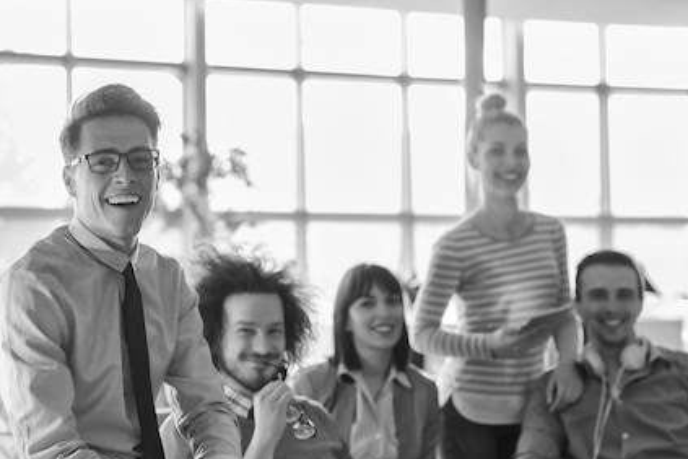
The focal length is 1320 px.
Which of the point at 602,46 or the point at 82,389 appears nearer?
the point at 82,389

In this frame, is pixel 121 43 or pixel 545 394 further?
pixel 121 43

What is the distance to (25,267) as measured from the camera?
1.85 m

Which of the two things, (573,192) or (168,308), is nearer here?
(168,308)

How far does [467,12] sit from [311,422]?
18.7ft

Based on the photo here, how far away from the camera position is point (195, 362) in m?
2.06

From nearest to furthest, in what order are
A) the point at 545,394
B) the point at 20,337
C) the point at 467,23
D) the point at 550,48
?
the point at 20,337 → the point at 545,394 → the point at 467,23 → the point at 550,48

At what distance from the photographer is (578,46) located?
10315 mm

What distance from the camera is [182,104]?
29.5 feet

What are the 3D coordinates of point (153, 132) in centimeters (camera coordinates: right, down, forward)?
(-29, -15, 200)

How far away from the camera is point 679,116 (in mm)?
10727

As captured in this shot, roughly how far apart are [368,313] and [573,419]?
58cm

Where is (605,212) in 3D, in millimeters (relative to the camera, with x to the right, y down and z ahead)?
(2017, -130, 10284)

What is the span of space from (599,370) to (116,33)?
20.0ft

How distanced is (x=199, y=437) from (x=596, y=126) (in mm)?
8693

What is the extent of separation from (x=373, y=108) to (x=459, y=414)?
608 cm

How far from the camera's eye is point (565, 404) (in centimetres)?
334

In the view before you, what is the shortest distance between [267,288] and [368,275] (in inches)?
26.8

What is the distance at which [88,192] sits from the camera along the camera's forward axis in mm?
1947

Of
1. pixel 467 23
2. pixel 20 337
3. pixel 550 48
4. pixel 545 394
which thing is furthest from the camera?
pixel 550 48

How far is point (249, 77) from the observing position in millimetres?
9190

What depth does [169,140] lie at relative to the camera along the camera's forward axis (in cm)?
876

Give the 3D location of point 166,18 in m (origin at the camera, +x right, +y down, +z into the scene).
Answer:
(-1.20, -1.43, 8.98)
